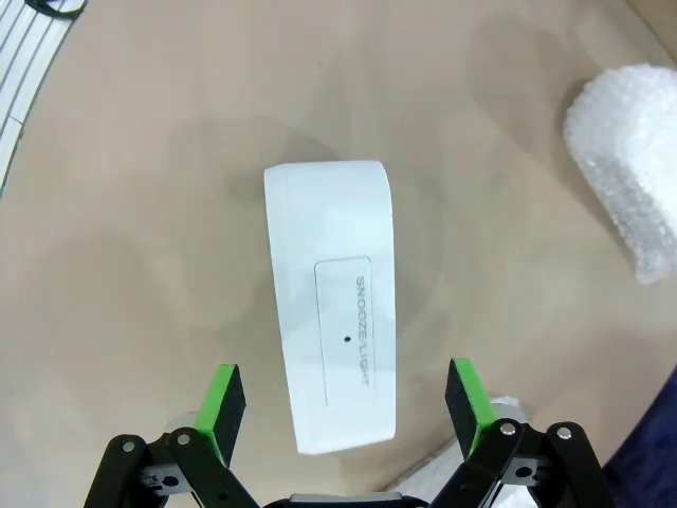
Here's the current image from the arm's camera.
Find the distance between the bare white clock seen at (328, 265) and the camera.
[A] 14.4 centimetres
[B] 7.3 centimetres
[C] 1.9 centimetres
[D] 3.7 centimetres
A
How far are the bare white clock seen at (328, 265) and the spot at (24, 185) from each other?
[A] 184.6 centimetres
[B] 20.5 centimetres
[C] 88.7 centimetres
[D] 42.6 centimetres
B
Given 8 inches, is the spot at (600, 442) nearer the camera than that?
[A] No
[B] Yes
A
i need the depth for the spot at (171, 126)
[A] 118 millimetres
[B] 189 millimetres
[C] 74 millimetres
B
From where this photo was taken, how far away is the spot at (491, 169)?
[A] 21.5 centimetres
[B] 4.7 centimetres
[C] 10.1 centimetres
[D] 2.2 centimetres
A
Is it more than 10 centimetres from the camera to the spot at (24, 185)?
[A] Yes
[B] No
A
